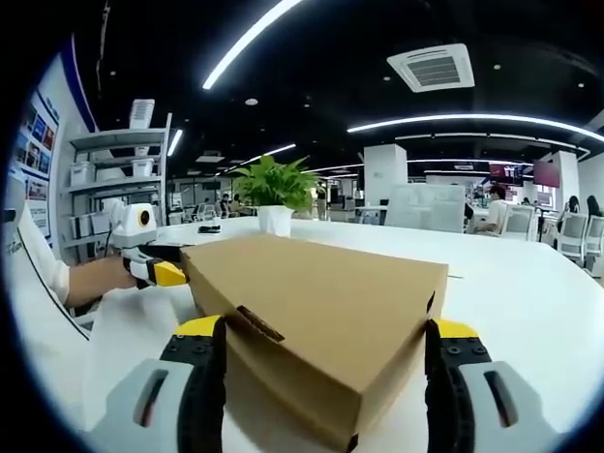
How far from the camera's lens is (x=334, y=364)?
0.215 feet

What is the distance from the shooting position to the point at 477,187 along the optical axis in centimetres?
409.1

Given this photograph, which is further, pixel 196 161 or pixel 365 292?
pixel 196 161

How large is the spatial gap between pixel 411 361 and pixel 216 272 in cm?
15.6

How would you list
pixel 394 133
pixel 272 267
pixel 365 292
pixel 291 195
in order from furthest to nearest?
1. pixel 394 133
2. pixel 291 195
3. pixel 272 267
4. pixel 365 292

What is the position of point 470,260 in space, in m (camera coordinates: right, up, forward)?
(0.438, -0.090, 0.391)

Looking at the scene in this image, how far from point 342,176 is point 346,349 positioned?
568.8 cm

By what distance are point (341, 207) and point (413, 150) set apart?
9.118ft

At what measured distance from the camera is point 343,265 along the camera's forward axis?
0.539 ft

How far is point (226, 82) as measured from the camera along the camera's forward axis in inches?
90.24

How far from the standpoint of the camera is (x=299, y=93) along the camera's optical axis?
274.2 cm

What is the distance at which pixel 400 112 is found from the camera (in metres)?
3.006

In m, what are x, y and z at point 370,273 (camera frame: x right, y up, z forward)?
(0.051, -0.035, 0.144)

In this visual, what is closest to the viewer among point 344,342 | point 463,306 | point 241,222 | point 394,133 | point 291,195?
point 344,342

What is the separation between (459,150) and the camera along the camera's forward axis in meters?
4.225

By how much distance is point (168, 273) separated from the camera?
0.205m

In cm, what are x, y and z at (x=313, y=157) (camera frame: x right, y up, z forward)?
(29.1, 192.3, 543.5)

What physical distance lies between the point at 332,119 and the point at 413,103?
1.649 meters

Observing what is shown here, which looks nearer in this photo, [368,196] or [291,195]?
[291,195]

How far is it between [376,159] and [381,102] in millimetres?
2400

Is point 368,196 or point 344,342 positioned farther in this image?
point 368,196

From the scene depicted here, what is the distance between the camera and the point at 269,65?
2.016 meters

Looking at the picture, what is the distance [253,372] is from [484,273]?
473 mm
